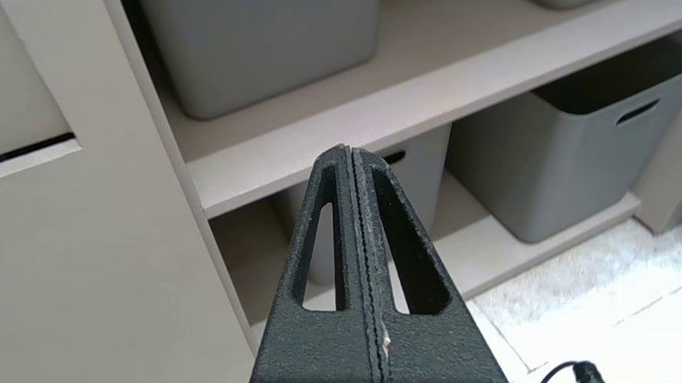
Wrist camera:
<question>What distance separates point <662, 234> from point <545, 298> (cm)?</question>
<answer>27.1 cm</answer>
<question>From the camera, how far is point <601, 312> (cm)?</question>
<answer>85.9 cm</answer>
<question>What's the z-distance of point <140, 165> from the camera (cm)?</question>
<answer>37.0 cm</answer>
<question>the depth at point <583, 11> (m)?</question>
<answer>0.634 m</answer>
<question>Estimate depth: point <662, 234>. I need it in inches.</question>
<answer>37.4 in</answer>
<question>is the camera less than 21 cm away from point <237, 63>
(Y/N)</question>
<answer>N</answer>
